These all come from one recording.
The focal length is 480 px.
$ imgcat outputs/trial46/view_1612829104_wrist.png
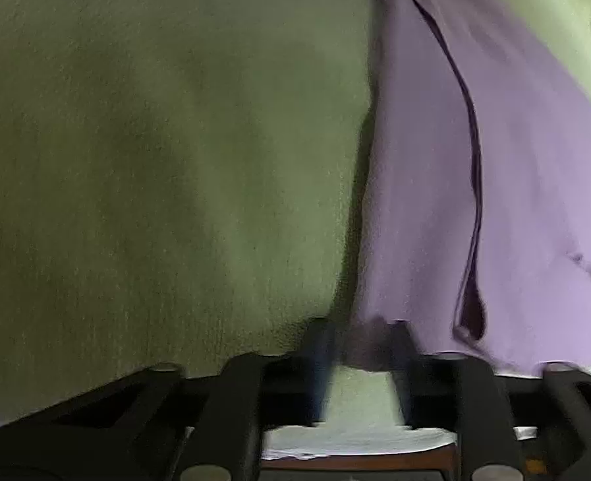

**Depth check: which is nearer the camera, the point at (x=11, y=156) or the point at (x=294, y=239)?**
The point at (x=11, y=156)

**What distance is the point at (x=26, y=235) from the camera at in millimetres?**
Around 118 millimetres

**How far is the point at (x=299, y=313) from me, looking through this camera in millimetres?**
Around 166 millimetres

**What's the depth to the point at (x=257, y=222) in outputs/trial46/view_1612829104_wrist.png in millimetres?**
Around 165 millimetres

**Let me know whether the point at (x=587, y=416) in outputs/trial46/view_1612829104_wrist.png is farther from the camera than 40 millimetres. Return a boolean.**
True

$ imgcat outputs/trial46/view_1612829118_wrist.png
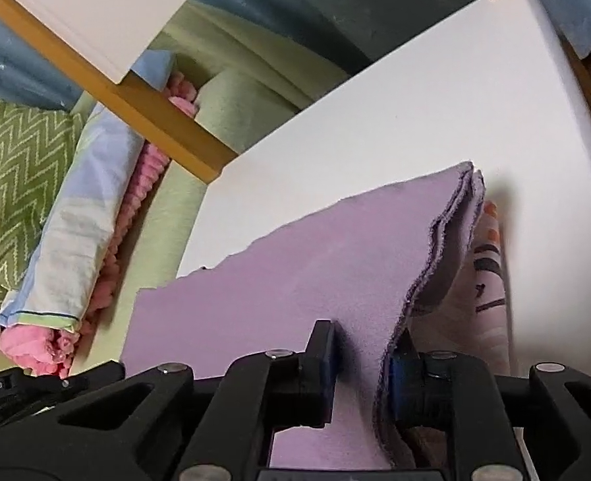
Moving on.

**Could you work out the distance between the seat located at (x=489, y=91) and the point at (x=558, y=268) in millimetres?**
Around 126 millimetres

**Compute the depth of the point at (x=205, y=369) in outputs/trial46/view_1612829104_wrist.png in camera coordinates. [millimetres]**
Around 141 millimetres

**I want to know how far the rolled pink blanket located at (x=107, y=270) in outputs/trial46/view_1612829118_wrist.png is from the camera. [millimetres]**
Around 633 millimetres

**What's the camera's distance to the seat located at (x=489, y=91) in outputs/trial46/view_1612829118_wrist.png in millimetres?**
Around 256 millimetres

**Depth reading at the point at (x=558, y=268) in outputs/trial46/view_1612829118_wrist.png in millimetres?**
Around 176 millimetres

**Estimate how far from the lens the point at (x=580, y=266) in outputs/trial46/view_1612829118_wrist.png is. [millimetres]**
Around 169 millimetres

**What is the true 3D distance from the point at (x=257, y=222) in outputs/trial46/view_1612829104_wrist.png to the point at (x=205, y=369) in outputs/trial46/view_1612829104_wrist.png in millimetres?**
Around 52 millimetres

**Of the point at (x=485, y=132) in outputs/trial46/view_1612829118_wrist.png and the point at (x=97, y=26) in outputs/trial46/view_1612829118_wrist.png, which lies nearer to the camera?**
The point at (x=485, y=132) in outputs/trial46/view_1612829118_wrist.png

